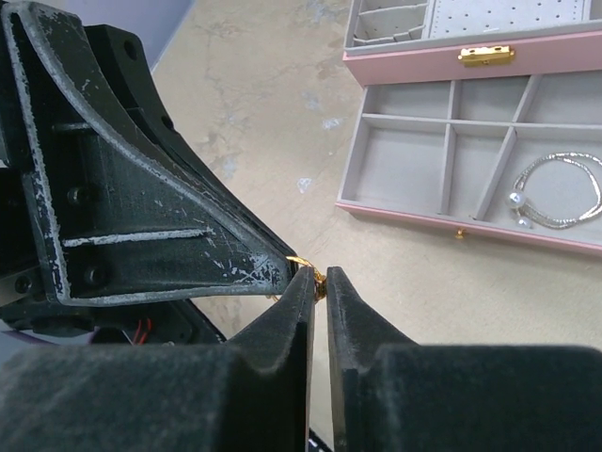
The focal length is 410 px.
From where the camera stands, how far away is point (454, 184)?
1.117 feet

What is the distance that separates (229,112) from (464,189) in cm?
30.2

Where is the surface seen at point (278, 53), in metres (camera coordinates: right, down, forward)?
(-0.026, -0.205, 0.490)

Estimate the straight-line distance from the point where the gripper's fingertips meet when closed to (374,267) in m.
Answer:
0.227

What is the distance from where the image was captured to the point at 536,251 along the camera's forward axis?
0.303 m

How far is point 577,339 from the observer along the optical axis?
0.910ft

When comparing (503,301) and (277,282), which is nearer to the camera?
(277,282)

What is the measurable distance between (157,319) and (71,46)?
383 millimetres

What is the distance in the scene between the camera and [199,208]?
14.5cm

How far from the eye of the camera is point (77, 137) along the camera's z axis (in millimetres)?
147

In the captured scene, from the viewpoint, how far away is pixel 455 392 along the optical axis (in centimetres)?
3.1

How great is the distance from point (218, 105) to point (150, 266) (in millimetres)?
404

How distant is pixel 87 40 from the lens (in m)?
0.145

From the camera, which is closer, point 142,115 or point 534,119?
point 142,115

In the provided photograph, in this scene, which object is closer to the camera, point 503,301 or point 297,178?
point 503,301

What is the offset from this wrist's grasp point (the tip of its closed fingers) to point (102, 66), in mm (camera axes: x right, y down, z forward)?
(-81, -77, 7)

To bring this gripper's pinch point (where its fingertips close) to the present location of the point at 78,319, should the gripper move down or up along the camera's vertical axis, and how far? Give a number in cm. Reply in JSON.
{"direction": "down", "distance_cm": 7.1}

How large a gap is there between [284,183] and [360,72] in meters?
0.142

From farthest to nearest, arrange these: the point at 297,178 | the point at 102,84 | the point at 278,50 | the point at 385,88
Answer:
1. the point at 278,50
2. the point at 297,178
3. the point at 385,88
4. the point at 102,84

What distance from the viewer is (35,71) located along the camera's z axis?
13.4 centimetres

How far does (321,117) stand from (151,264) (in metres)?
0.320

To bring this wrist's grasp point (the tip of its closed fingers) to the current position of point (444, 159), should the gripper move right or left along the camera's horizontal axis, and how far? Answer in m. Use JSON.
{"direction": "right", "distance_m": 0.110}

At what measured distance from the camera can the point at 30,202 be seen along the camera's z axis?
0.467 feet

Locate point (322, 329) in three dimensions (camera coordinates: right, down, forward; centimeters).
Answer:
(0.5, 2.2, 8.8)

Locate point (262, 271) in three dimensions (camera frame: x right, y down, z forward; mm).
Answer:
(-13, 16, 146)

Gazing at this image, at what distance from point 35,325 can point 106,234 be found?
0.968 feet

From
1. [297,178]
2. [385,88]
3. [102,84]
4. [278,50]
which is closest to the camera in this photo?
[102,84]
